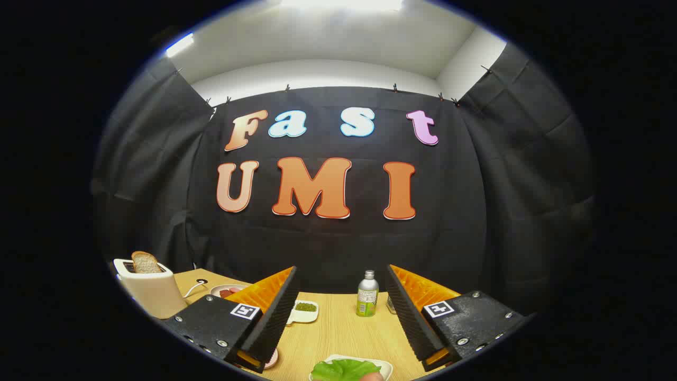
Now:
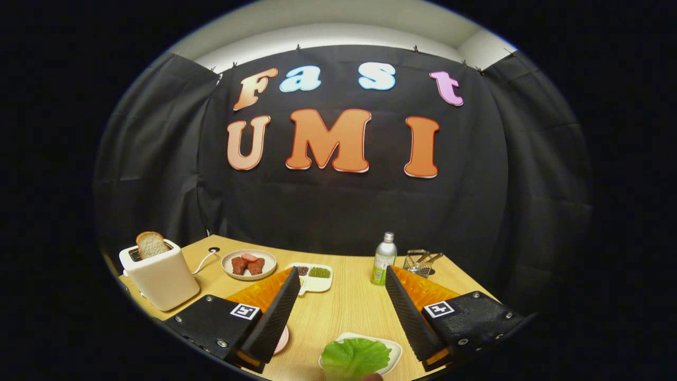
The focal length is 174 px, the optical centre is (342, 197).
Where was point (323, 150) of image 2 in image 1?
[307, 198]
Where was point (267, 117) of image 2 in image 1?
[256, 162]
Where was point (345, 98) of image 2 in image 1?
[328, 146]
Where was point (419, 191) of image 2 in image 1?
[398, 232]
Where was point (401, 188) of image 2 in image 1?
[381, 231]
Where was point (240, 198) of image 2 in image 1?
[227, 237]
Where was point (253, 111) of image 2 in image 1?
[242, 154]
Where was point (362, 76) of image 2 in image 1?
[343, 123]
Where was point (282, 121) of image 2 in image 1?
[270, 167]
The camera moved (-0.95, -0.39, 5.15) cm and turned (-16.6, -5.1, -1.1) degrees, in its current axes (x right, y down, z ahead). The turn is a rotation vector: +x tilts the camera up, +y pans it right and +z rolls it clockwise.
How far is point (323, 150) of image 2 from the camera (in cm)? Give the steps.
Same point in image 1: (307, 198)
Lens distortion: too large to triangulate
Depth by eye ≈ 76.1 cm
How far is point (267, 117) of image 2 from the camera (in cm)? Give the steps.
Same point in image 1: (256, 162)
Lens distortion: too large to triangulate
Depth by eye ≈ 77.9 cm
